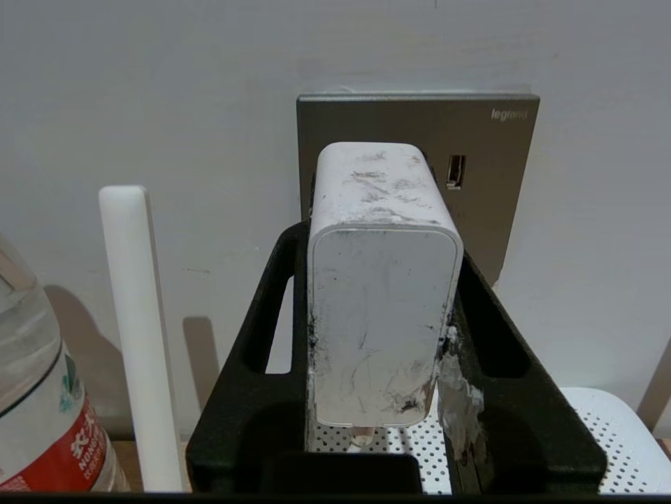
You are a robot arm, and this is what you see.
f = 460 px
Query: Give the depth of the wall socket at x=481, y=140 relative to the camera. Answer in a sentence.
Result: The wall socket at x=481, y=140 sits about 17.2 cm away.
Query: Give the depth of the spot at x=12, y=182 relative to the camera. Answer in a sentence.
Result: The spot at x=12, y=182 sits about 18.7 cm away.
Query: Give the depth of the adapter at x=380, y=301 relative to the camera. Answer in a sentence.
Result: The adapter at x=380, y=301 sits about 7.5 cm away.
Query: Give the depth of the spot at x=291, y=168 relative to the camera. Answer in a sentence.
Result: The spot at x=291, y=168 sits about 18.4 cm away.
Query: Give the depth of the spot at x=118, y=45 relative to the camera. Answer in a sentence.
Result: The spot at x=118, y=45 sits about 16.5 cm away.
Query: Give the depth of the spot at x=593, y=255 relative to the camera. Answer in a sentence.
Result: The spot at x=593, y=255 sits about 20.8 cm away.
Query: Are the camera and the spot at x=316, y=132 separated by more than 8.9 cm? (yes/no)
Result: yes
